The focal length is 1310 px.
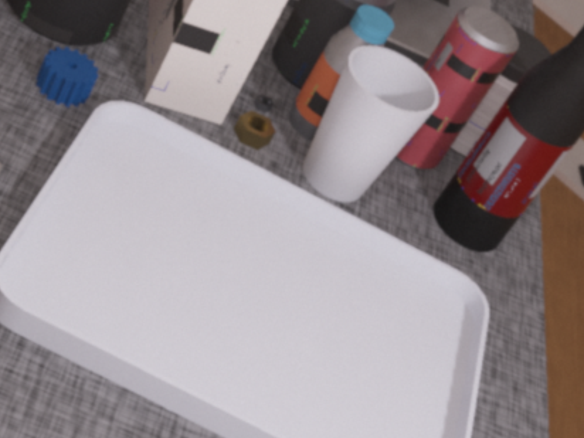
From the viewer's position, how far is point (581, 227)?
262.3cm

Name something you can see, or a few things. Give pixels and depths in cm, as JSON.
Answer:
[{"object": "bottle", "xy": [535, 128], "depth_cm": 93.2}, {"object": "gear", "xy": [67, 77], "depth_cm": 90.9}, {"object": "cup", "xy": [367, 122], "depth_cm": 92.1}]

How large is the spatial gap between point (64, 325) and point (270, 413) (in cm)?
13.4

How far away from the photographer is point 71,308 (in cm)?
79.2

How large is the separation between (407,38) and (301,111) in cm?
20.1

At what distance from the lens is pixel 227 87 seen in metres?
0.96

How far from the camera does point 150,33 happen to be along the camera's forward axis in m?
1.01

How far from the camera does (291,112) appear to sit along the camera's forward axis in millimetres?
1024

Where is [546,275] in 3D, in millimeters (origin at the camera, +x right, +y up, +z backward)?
(476, -106, -2456)

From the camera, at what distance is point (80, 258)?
0.82m

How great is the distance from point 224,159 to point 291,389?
0.19 m

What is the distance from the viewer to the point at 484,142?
97.0 cm

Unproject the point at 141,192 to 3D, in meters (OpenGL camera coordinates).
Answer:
(-0.102, 0.018, -0.890)

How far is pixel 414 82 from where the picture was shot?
37.95 inches
